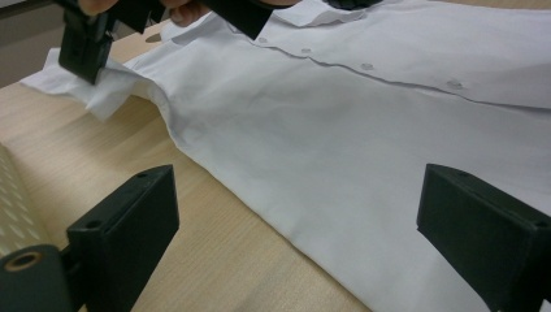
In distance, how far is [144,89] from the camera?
228 millimetres

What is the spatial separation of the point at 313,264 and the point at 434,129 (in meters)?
0.122

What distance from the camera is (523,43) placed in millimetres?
244

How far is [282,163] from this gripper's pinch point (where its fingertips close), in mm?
69

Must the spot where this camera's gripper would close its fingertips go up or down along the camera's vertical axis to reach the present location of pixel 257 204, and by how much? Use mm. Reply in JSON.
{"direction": "down", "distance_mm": 20}

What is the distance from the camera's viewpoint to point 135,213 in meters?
0.071

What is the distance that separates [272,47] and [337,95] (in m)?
0.138

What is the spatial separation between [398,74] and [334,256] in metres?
0.176

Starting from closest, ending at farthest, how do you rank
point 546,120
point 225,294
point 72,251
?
point 72,251 → point 225,294 → point 546,120

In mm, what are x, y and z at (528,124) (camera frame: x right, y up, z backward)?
(156, 20, -172)

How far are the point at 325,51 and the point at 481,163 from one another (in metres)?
0.192

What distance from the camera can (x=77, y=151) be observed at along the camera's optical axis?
0.234 meters

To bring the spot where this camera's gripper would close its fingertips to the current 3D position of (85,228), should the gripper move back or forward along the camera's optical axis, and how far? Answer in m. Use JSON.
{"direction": "back", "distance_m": 0.054}

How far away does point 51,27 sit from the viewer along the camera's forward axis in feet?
4.157

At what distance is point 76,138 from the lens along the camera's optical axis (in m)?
0.250

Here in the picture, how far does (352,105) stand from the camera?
0.711 feet

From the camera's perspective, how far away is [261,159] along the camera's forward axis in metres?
0.188

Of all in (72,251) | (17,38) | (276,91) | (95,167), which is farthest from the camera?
(17,38)

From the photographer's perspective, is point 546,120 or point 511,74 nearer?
point 546,120

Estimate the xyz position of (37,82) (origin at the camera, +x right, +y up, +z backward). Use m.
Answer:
(-0.326, 0.101, -0.382)

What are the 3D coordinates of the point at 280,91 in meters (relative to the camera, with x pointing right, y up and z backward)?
(0.004, 0.057, -0.250)

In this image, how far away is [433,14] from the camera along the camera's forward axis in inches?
12.80

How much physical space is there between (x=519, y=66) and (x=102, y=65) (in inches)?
12.70

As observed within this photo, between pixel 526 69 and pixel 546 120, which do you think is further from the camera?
pixel 526 69

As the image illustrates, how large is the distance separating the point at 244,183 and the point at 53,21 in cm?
159.9

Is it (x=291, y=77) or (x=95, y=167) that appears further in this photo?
(x=291, y=77)

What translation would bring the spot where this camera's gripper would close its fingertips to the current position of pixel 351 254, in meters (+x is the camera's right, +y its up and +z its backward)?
(0.026, -0.038, -0.016)
